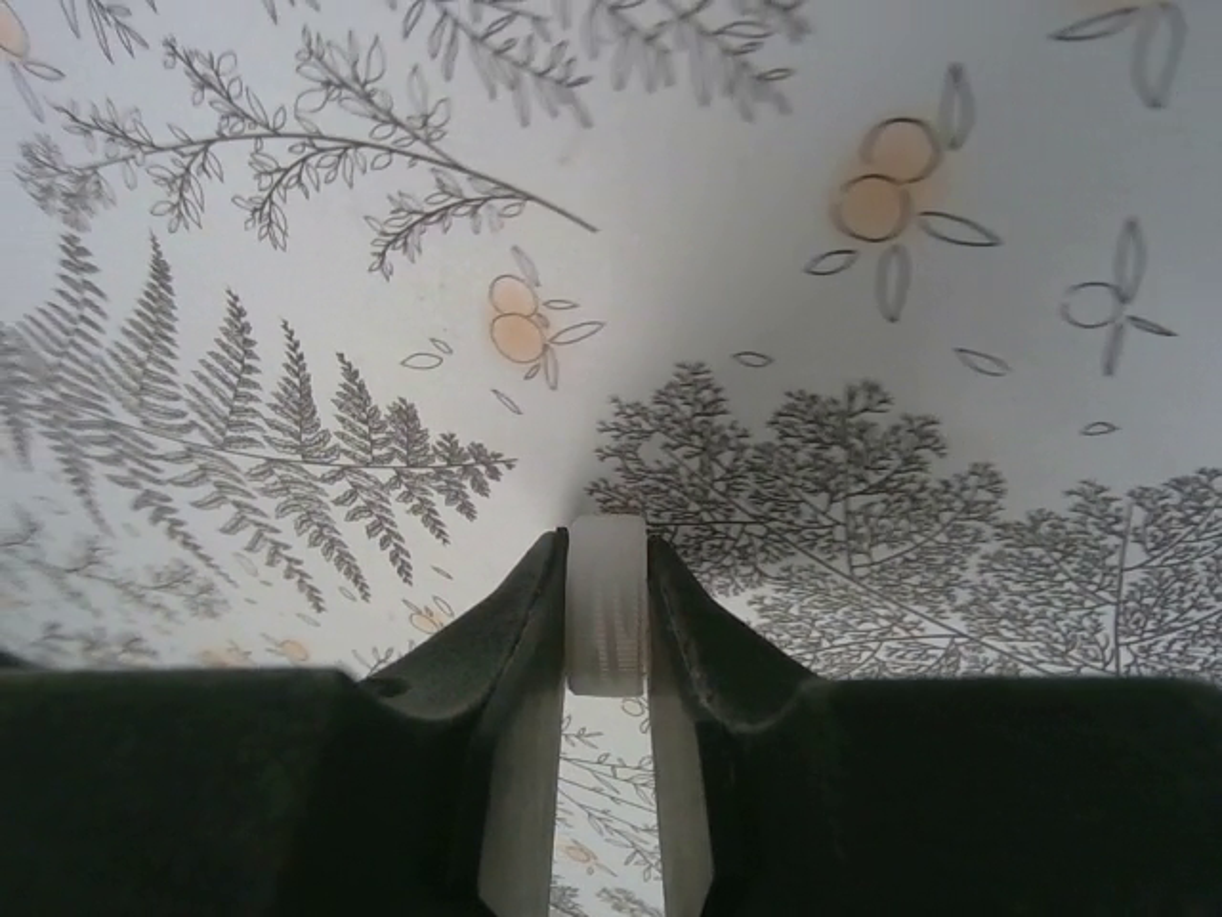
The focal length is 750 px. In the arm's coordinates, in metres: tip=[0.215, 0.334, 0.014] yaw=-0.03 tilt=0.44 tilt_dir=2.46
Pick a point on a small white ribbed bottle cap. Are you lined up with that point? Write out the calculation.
Small white ribbed bottle cap: pixel (608, 608)
Going straight down, the gripper lands at: (605, 552)
Offset right in the image ≈ 0.006 m
Offset up in the image ≈ 0.001 m
Image right, in the arm's axes = (cos(yaw), sin(yaw)) = (cos(-0.03), sin(-0.03)) = (1.000, -0.030)
Image up, in the arm's axes = (-sin(yaw), cos(yaw)) = (0.030, 1.000)
Move = offset right · image right + offset up · image up = 0.006 · (1.000, -0.030) + 0.001 · (0.030, 1.000) = (0.006, 0.001) m
New position = tip + move = (0.215, 0.334) + (0.006, 0.001) = (0.221, 0.335) m
Distance to move = √(0.006² + 0.001²) = 0.006 m
Lined up (within 0.02 m)? 0.006 < 0.02, so yes
